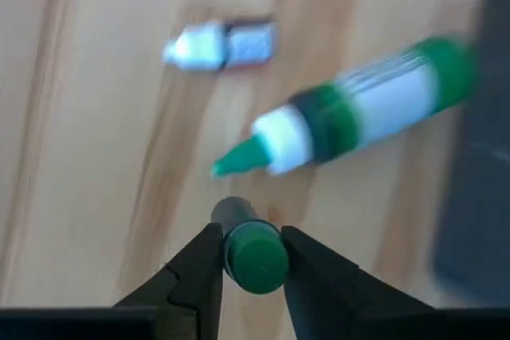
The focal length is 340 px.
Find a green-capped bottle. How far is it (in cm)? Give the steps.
Pixel: (349, 111)
Endpoints: (212, 171), (470, 59)
Apparent size = sqrt((470 - 212)^2 + (171 - 59)^2) = 281 px
Physical size ≈ 12.1 cm
Distance = focal length * physical size / apparent size = 340 * 12.1 / 281 = 14.6 cm
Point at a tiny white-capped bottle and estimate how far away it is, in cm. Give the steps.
Pixel: (216, 46)
Endpoints: (164, 48), (275, 42)
Apparent size = sqrt((275 - 164)^2 + (48 - 42)^2) = 111 px
Physical size ≈ 4.9 cm
Distance = focal length * physical size / apparent size = 340 * 4.9 / 111 = 15.0 cm
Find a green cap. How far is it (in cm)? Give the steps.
Pixel: (257, 259)
Endpoints: (257, 221), (257, 293)
Apparent size = 293 - 221 = 72 px
Physical size ≈ 2.0 cm
Distance = focal length * physical size / apparent size = 340 * 2.0 / 72 = 9.4 cm
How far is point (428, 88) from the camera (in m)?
0.141
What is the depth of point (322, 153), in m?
0.142
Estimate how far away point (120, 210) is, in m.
0.162
